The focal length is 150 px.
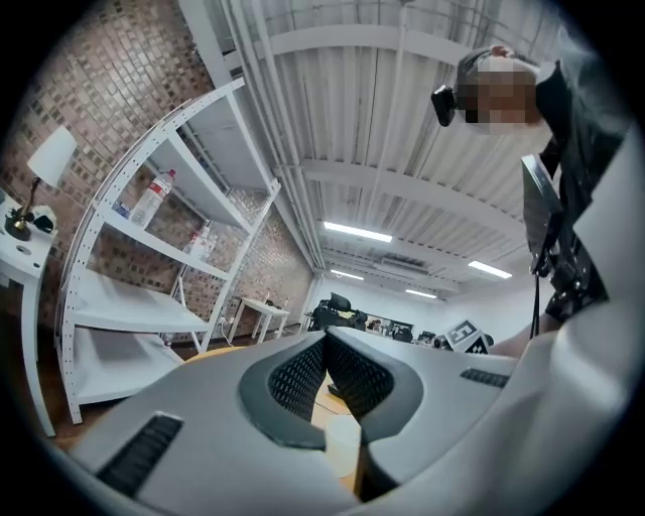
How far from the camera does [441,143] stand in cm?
121.2

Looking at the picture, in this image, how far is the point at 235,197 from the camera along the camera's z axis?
1.536 meters

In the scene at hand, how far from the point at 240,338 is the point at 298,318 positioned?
3.168 m

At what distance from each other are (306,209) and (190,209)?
1.738 m

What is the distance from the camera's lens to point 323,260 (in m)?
4.608

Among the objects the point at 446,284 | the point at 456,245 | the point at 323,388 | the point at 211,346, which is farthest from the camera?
the point at 446,284

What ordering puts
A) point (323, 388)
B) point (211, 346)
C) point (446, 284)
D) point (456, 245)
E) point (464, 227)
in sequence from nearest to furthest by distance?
point (323, 388) < point (211, 346) < point (464, 227) < point (456, 245) < point (446, 284)

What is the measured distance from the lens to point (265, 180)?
3.706ft

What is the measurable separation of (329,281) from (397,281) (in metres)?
2.212

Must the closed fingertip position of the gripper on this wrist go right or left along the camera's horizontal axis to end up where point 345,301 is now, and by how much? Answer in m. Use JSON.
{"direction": "right", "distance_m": 0.221}

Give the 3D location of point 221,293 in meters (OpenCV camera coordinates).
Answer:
(-0.772, 0.274, 1.004)

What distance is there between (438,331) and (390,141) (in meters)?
5.337

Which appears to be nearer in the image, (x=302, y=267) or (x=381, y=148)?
(x=381, y=148)

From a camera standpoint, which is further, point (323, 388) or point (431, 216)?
point (431, 216)

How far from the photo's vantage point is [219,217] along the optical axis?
3.508 feet

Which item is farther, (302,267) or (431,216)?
(302,267)

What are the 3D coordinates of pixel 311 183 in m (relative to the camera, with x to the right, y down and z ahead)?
(-0.204, -1.274, 2.471)

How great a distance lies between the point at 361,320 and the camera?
188.2 cm

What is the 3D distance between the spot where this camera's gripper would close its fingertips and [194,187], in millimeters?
1128

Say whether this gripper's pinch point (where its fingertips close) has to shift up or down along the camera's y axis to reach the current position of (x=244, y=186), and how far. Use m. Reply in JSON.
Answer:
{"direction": "up", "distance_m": 0.738}

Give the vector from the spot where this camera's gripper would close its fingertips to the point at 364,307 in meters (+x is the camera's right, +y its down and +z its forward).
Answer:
(1.254, 1.520, 4.409)

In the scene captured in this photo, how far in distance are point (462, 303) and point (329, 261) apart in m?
4.772

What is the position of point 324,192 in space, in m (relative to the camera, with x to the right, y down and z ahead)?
(0.005, -1.170, 2.627)

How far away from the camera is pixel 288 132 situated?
130.9cm

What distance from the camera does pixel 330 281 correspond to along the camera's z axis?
4968 millimetres

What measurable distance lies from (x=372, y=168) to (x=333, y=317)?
6.274 feet

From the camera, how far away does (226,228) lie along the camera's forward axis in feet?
5.084
